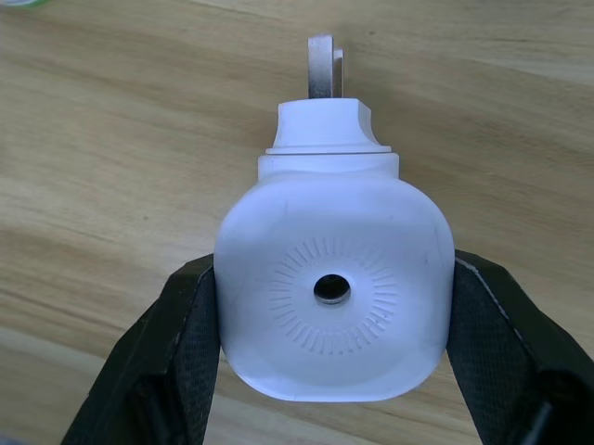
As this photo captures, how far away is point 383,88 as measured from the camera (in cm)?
10.7

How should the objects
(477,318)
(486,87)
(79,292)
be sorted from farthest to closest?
(79,292), (486,87), (477,318)

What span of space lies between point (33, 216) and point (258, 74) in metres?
0.10

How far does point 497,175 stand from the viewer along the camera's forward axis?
108 mm

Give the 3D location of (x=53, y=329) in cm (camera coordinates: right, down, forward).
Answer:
(-9.4, 4.0, 13.8)

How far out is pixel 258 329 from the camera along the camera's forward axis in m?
0.09

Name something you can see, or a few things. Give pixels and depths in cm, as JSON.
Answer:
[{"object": "white mosquito repellent heater", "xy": [333, 288], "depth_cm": 8.7}]

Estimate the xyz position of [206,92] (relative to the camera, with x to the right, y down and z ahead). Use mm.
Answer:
(-29, -42, 113)

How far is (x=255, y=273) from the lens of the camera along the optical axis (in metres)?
0.08

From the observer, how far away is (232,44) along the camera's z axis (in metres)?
0.11

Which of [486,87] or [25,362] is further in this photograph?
[25,362]

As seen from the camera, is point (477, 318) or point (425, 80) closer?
point (477, 318)

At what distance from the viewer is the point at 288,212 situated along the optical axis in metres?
0.08

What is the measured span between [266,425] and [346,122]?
113 mm

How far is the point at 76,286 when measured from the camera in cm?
13.3

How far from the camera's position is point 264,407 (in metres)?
0.13

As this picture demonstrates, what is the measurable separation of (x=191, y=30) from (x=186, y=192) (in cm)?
5.1

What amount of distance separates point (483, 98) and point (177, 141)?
0.10 metres
